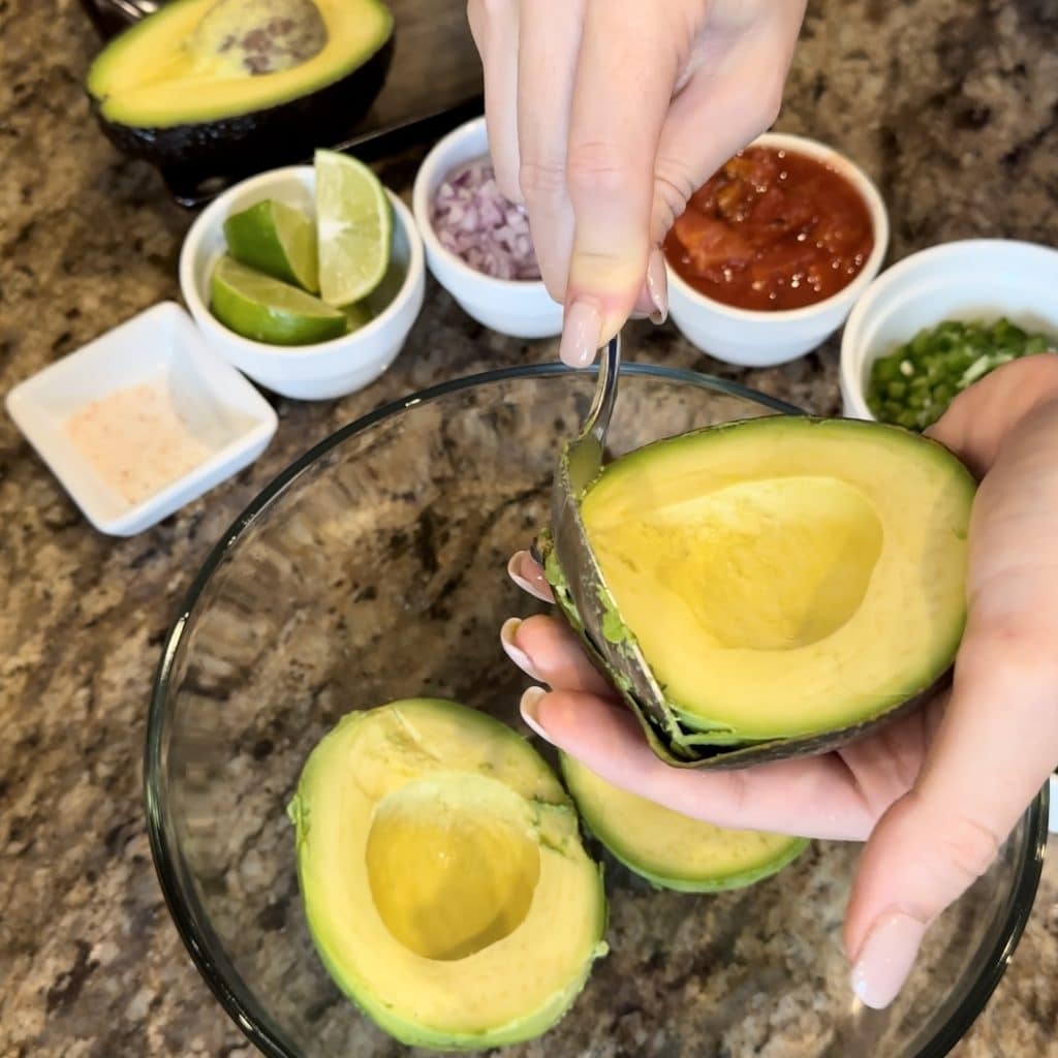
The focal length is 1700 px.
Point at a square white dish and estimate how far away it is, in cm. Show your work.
Location: (181, 384)
Opposite edges: (18, 427), (266, 401)
Span in pixels = √((266 − 18)² + (427 − 401)²) = 249 px
Actual span ≈ 8.5 cm
Depth = focal length × actual span / span in pixels = 1700 × 8.5 / 249 = 58.0 cm
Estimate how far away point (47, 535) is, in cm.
56.8
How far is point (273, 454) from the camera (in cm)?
58.5
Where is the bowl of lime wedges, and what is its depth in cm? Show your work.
Location: (305, 277)
Opposite edges: (182, 292), (424, 265)
Span in pixels = √((424 − 182)² + (292 − 265)²) = 244 px
Actual span ≈ 8.3 cm
Depth = focal length × actual span / span in pixels = 1700 × 8.3 / 244 = 57.8 cm
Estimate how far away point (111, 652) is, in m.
0.548
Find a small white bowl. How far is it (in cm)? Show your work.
Location: (301, 360)
Opposite edges: (194, 222), (392, 362)
Span in pixels = √((392 − 194)² + (362 − 222)²) = 242 px
Actual span ≈ 8.2 cm
Depth = focal length × actual span / span in pixels = 1700 × 8.2 / 242 = 57.6 cm
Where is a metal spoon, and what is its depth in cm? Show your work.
Location: (580, 547)
Opposite edges: (609, 344), (662, 728)
Span in pixels = √((662 − 609)² + (728 − 344)²) = 388 px
Actual span ≈ 9.6 cm
Depth = focal length × actual span / span in pixels = 1700 × 9.6 / 388 = 42.1 cm
